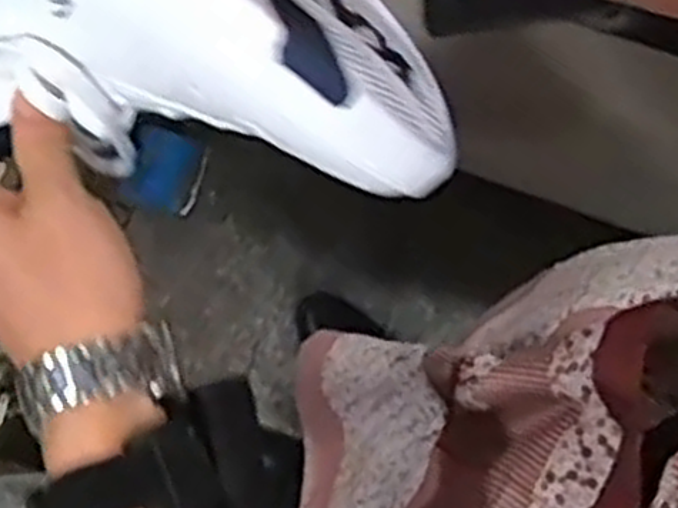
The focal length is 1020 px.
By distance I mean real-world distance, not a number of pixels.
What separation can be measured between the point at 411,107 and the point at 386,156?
0.02m

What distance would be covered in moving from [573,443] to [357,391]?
0.783 ft

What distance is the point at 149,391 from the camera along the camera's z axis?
0.37 m

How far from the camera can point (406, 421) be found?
2.113ft

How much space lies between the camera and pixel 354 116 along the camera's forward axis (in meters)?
0.36

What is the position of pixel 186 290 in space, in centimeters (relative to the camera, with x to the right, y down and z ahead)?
(-20.0, 4.7, 133.8)

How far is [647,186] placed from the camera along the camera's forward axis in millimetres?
1216

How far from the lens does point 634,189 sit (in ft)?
4.07

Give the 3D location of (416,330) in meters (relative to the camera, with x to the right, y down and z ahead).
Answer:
(0.093, 0.094, 1.361)

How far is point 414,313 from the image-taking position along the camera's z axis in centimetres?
136.9

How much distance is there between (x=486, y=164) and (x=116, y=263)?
1007 millimetres

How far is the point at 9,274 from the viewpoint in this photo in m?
0.36

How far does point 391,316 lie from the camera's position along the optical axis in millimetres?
1357

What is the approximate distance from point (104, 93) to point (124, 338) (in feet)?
0.32

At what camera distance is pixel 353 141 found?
0.37 meters

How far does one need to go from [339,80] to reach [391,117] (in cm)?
2.7

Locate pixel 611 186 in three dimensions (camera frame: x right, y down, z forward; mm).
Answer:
(309, -83, 1253)

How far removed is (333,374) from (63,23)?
411 mm
